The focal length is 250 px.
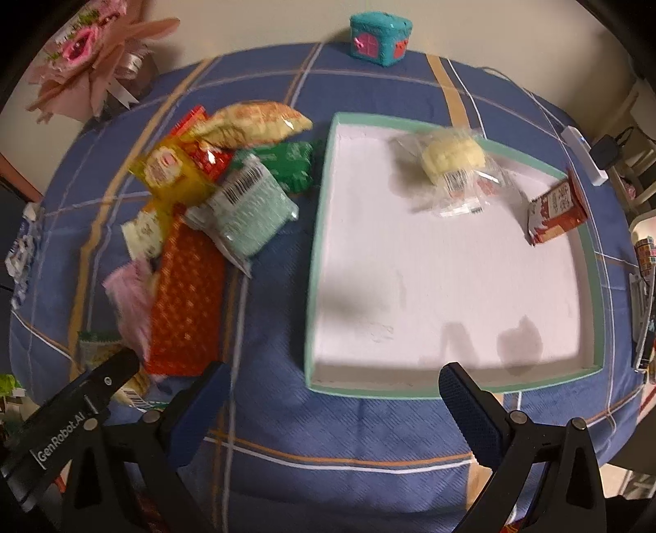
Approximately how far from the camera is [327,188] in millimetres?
181

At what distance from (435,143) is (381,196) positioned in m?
0.066

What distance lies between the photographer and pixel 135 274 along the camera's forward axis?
6.08 inches

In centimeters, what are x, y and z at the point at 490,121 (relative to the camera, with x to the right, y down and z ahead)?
(21.2, -22.4, 23.2)

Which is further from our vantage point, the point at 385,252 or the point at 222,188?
the point at 385,252

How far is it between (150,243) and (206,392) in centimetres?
17.6

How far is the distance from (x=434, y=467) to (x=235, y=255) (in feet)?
0.716

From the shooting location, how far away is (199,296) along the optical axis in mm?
159

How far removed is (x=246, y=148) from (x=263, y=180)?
0.058 metres

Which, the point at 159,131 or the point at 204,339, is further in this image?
the point at 159,131

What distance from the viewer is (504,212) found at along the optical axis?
0.646 feet

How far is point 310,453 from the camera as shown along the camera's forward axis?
0.151 m

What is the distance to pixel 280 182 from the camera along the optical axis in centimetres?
18.7

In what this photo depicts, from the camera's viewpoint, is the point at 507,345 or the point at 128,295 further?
the point at 507,345

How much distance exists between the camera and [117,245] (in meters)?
0.196

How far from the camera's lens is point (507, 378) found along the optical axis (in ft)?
0.527

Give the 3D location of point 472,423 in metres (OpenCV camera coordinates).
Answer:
(0.049, 0.047, 0.070)

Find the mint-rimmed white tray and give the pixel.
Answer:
(324, 246)
